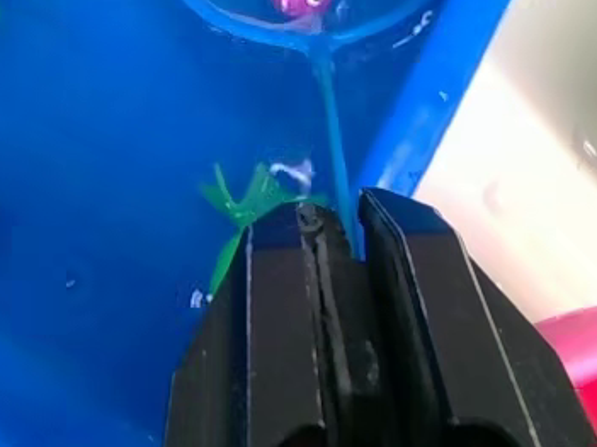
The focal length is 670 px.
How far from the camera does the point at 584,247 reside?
195 mm

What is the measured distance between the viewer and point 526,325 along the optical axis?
0.211ft

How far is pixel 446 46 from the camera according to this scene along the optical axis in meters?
0.11

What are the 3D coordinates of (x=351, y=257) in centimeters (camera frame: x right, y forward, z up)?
(0.6, 7.8, -0.4)

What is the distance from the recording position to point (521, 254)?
19.5 cm

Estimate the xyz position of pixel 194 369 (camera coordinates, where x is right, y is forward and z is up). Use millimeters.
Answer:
(-10, 63, -14)

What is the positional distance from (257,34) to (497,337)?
0.13 meters

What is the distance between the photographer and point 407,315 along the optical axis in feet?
0.21

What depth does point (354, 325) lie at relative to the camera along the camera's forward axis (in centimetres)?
6.8

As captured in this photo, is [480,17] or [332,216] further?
[480,17]

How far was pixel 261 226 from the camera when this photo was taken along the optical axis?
7.9 cm

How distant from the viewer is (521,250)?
0.640 feet

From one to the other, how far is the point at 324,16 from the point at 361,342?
129mm

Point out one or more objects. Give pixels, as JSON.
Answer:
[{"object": "green fish", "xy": [245, 206]}]

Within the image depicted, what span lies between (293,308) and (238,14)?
0.13 metres

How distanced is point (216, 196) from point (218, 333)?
0.347ft
